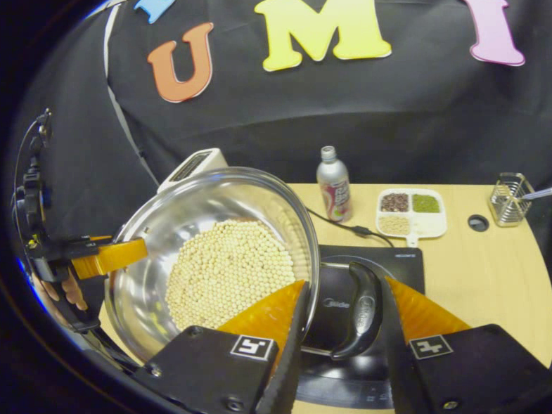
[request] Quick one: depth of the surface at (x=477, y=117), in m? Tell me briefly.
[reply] 0.392 m or so.
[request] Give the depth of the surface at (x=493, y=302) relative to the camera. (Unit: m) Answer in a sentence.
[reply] The camera is 0.221 m from the surface at (x=493, y=302).
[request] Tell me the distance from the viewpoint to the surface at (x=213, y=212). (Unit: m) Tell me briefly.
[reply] Roughly 0.286 m.
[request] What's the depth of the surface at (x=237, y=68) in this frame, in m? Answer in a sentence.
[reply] I'd estimate 0.594 m.
